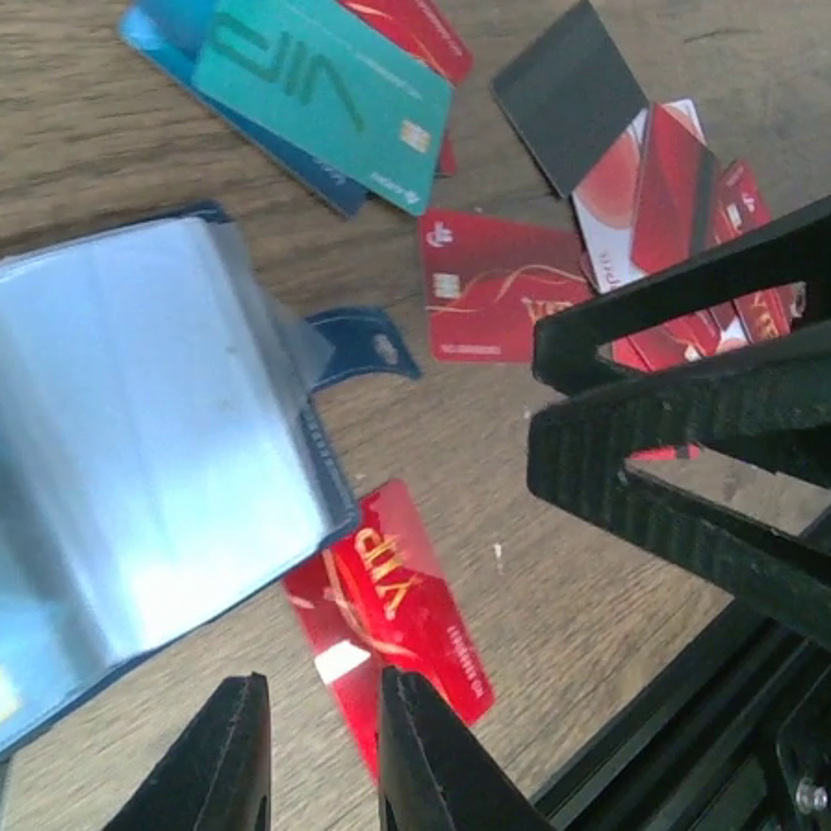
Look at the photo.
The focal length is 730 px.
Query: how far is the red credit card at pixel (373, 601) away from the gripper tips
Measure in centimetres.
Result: The red credit card at pixel (373, 601) lies roughly 13.1 centimetres from the fingertips.
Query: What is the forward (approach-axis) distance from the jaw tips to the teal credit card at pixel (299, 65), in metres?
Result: Along the gripper's pointing direction, the teal credit card at pixel (299, 65) lies ahead of the fingertips by 0.182 metres.
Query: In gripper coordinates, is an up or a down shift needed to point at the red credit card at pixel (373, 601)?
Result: For pointing at the red credit card at pixel (373, 601), the required vertical shift in the gripper frame is down.
